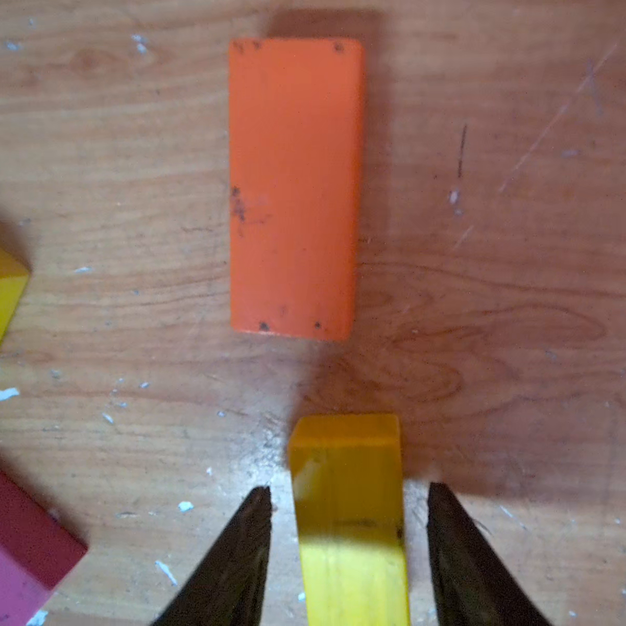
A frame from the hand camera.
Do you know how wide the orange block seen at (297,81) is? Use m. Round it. 0.03 metres
